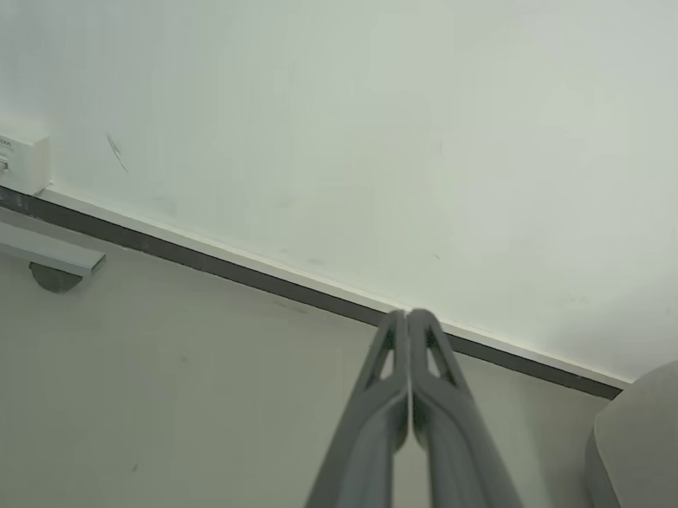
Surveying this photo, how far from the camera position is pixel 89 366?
0.592m

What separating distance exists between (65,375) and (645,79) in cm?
86.9

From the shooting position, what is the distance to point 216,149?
2.235 ft

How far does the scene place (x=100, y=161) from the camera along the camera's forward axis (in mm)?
715

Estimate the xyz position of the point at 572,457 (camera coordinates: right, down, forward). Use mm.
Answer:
(433, 378, 700)

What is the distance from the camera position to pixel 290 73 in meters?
0.610

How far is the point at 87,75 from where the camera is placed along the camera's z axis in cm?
64.8

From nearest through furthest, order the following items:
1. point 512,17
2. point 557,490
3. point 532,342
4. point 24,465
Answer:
point 24,465 → point 512,17 → point 557,490 → point 532,342

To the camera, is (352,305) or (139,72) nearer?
(139,72)

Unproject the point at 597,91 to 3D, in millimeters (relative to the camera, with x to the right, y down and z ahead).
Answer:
(360, -230, 558)

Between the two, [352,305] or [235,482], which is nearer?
[235,482]

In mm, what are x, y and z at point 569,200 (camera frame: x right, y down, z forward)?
(371, -89, 643)

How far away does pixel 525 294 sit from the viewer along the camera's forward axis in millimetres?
746

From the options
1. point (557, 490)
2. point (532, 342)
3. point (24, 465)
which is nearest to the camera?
point (24, 465)

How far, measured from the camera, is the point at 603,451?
574 millimetres

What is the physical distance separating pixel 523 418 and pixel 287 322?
0.482m

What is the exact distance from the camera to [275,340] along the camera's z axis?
2.374 ft

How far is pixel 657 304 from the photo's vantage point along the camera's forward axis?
0.719 m

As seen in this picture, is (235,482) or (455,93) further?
(455,93)

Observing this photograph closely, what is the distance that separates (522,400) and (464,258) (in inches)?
12.89

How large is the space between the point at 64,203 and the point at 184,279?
0.216 m

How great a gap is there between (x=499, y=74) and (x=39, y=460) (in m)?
0.731

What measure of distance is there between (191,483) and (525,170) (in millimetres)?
627
